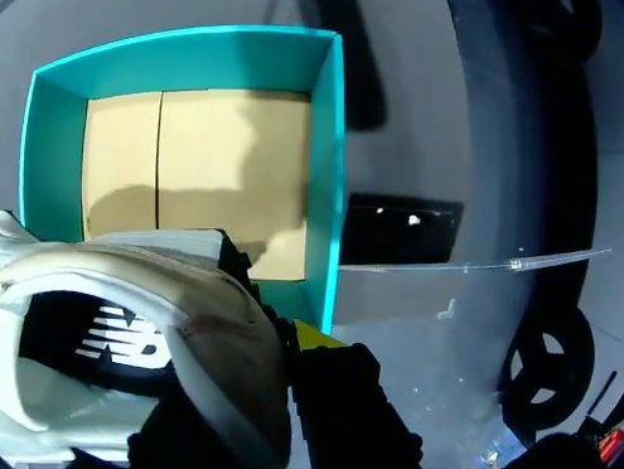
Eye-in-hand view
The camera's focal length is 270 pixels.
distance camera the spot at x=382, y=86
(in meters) 0.352 meters
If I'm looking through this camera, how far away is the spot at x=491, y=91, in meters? 0.383 meters
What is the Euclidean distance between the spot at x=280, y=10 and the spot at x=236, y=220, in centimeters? 33.7 centimeters
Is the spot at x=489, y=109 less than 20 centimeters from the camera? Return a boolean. False
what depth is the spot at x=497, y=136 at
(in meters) 0.400 meters
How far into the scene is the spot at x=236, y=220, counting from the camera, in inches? 13.8 inches
